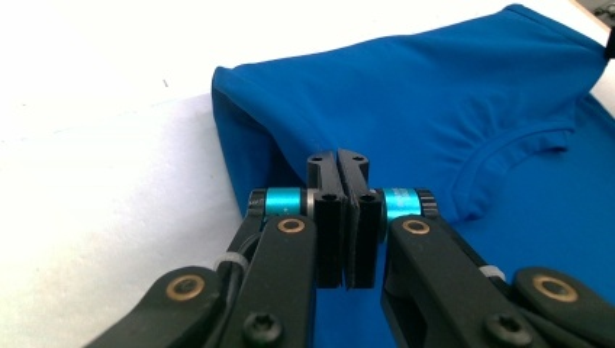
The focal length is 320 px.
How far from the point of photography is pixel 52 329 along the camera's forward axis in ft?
0.343

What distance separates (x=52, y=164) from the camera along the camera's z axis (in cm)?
13.0

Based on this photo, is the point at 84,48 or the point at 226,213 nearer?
the point at 226,213

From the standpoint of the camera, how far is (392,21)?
264 mm

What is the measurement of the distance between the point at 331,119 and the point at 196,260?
99 millimetres

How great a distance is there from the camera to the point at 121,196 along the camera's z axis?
5.19 inches

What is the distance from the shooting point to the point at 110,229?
4.90 inches

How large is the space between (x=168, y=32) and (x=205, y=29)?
2.2cm

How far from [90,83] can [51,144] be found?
0.123 feet

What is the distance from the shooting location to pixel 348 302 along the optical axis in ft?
0.406

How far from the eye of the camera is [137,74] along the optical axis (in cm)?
16.4

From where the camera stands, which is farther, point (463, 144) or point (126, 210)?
point (463, 144)

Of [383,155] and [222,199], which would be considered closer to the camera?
[222,199]

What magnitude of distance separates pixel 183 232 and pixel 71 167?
0.055 meters

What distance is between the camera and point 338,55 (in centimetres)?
20.3

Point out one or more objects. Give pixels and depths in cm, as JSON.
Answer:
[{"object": "blue shirt", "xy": [435, 93], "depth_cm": 21.6}, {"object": "collar", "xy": [522, 142], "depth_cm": 21.9}]

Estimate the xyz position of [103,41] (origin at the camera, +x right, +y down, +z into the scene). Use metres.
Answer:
(-0.110, -0.072, 0.169)

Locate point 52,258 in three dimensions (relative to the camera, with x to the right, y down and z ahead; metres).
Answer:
(-0.093, 0.031, 0.114)
